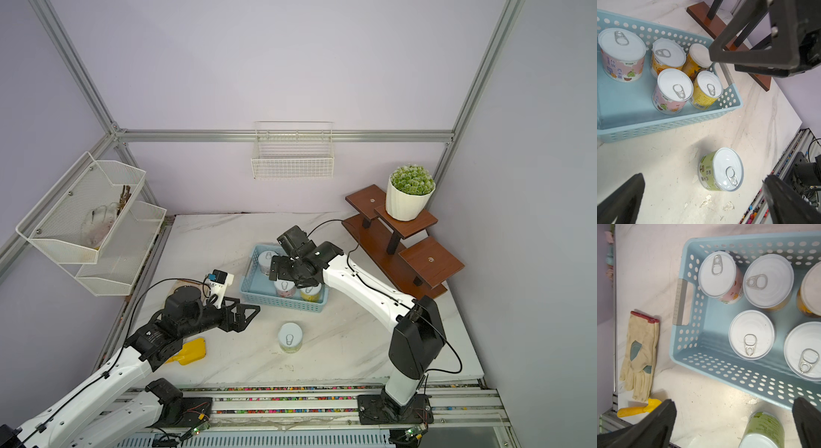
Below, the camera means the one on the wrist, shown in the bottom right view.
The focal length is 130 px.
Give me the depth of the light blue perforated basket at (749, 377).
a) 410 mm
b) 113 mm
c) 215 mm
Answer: c) 215 mm
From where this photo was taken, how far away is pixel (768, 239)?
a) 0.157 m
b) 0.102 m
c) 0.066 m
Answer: a) 0.157 m
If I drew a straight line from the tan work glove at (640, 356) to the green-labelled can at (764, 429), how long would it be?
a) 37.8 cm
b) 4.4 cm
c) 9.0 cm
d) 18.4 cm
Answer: a) 37.8 cm
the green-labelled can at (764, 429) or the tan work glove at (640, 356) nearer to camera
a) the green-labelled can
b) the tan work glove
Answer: a) the green-labelled can
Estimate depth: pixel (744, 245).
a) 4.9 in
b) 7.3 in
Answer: b) 7.3 in
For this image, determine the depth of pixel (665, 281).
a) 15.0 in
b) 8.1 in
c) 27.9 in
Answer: a) 15.0 in
